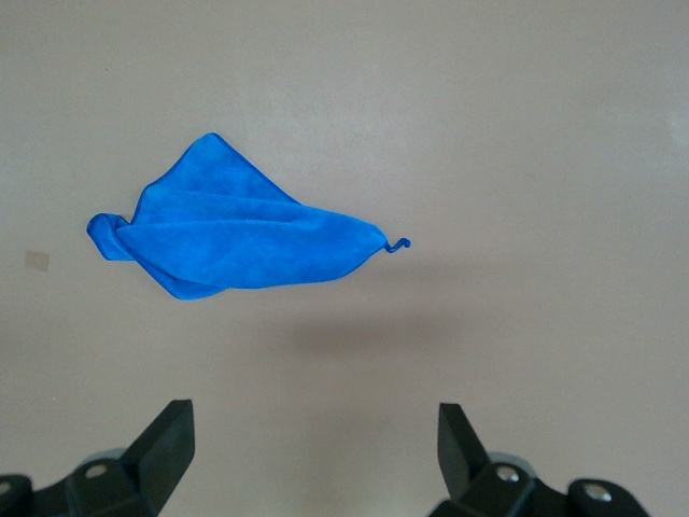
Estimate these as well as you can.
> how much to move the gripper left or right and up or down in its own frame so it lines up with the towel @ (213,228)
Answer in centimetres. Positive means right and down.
[-15.7, -5.6]
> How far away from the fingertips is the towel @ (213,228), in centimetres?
41.5
